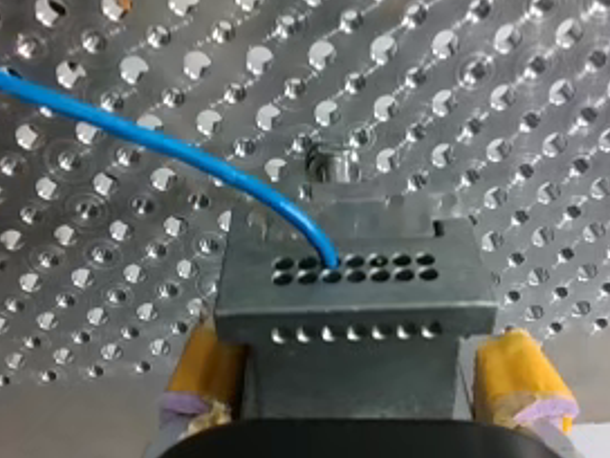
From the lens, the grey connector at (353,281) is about 12 cm away.
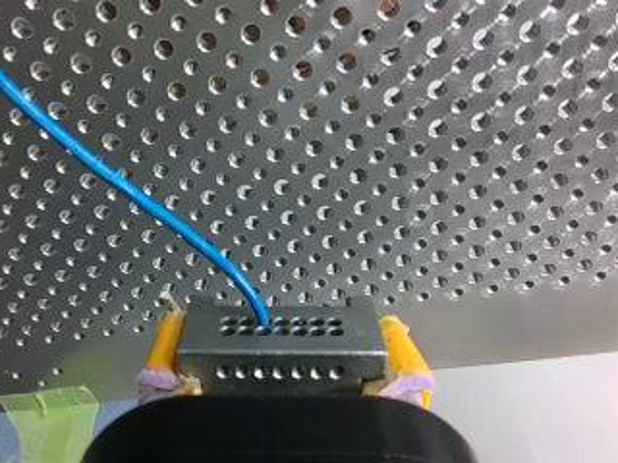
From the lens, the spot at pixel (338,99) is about 28 cm away.
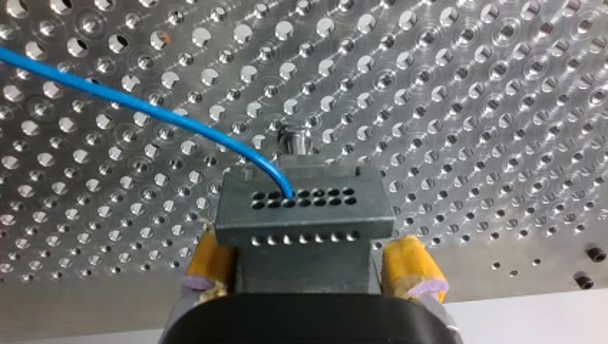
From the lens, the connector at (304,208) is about 12 cm away.
